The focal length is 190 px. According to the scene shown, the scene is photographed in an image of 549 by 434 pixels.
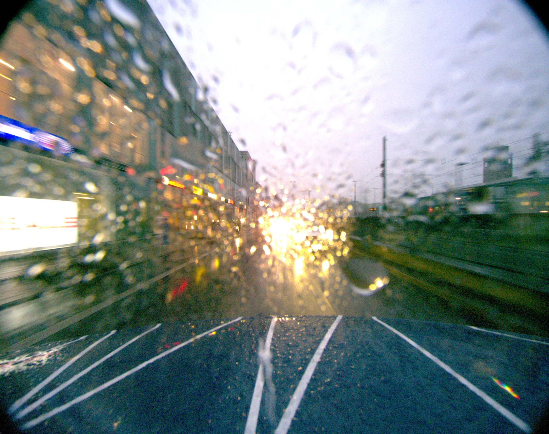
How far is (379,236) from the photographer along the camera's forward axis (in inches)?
270

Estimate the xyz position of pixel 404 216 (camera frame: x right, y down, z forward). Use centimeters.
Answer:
(1222, -29, 1822)

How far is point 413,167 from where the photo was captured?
15406 millimetres

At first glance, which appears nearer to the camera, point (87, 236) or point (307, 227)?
point (307, 227)

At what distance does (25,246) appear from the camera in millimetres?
10172

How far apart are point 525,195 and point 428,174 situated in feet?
19.1

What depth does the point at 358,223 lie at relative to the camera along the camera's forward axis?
28.9 ft

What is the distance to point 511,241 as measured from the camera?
31.0ft

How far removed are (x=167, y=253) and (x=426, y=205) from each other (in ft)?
62.3

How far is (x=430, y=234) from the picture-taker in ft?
46.0

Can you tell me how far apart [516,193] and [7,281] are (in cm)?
1969

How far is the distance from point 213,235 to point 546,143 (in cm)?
6898

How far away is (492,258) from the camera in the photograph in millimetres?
8177

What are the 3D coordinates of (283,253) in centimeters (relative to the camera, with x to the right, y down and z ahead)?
(36, 164, 907)

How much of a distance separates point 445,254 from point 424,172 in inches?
282

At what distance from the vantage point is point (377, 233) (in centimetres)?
705

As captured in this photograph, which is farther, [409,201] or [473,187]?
[473,187]

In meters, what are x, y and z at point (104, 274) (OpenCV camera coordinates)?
(-5.44, 1.76, 6.13)

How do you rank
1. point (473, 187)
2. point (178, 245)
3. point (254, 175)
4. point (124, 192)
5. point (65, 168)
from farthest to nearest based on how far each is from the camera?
point (254, 175), point (473, 187), point (124, 192), point (178, 245), point (65, 168)

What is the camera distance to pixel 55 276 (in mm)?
4871

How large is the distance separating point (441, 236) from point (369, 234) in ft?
23.1

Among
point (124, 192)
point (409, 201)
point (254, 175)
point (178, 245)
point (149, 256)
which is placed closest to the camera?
point (149, 256)

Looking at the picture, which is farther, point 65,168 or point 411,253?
point 411,253
